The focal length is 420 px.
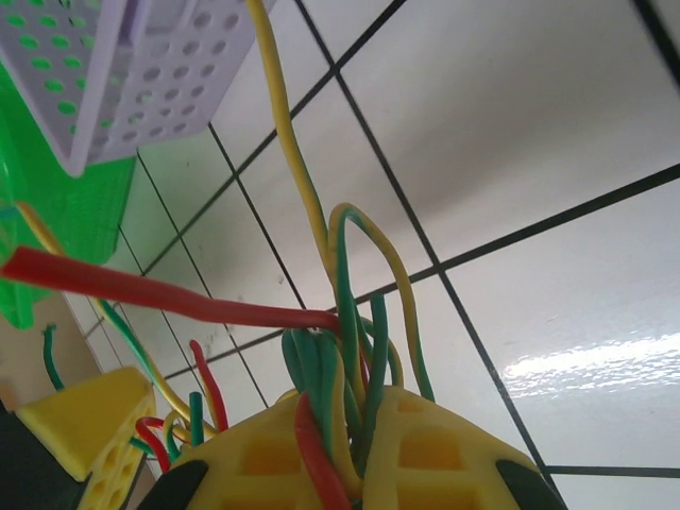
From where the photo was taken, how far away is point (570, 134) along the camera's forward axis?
0.137 metres

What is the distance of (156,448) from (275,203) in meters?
0.137

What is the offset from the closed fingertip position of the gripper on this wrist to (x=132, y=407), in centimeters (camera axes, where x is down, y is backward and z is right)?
(2.2, -6.6, -8.1)

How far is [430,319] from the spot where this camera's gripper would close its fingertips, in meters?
0.112

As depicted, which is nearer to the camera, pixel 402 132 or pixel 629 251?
pixel 629 251

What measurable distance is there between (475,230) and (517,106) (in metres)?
0.048

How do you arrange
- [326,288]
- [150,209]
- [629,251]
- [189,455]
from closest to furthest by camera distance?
[189,455]
[629,251]
[326,288]
[150,209]

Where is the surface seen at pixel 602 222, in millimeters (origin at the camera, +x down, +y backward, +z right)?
(-12, -139, 88)

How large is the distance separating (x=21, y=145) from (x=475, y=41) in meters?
0.250

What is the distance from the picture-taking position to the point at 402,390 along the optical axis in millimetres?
90

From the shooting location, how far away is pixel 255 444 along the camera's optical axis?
70mm

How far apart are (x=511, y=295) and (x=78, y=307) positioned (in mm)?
612

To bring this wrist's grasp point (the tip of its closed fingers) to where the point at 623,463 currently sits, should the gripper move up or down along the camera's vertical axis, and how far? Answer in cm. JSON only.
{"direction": "down", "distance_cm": 4.4}

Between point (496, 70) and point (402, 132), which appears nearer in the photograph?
point (496, 70)

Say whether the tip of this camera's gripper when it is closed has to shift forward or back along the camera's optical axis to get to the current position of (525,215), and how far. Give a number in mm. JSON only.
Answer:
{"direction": "forward", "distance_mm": 61}

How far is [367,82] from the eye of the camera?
0.179 metres

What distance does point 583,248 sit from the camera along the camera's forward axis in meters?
0.145

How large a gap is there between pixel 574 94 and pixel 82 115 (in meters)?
0.189

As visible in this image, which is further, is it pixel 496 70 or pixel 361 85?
pixel 361 85

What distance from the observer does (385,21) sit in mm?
165

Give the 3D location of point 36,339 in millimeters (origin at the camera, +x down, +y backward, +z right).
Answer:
(123, -641, -467)

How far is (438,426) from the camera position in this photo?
0.072 metres

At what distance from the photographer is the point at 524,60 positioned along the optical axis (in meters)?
0.138

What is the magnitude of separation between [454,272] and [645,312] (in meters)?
0.069

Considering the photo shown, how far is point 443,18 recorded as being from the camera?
0.493ft

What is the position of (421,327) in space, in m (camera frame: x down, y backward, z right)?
(0.033, -0.202, 0.039)

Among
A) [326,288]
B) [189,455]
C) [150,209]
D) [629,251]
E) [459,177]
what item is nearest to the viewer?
[189,455]
